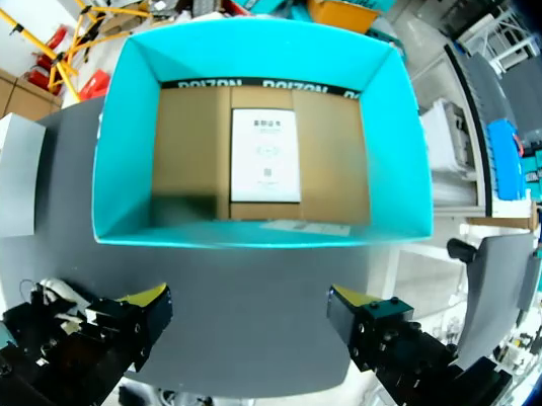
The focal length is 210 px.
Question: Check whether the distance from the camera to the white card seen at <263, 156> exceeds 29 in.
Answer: No.

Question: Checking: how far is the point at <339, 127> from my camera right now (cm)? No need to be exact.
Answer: The depth is 36 cm.

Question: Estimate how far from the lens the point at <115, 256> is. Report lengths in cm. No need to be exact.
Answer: Roughly 32 cm.

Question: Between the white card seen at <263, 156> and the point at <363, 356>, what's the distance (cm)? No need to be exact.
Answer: Straight line: 32 cm.

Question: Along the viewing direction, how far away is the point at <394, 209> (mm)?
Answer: The point at <394, 209> sits about 298 mm away.

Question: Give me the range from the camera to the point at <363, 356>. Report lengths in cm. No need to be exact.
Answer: Estimated at 7 cm.

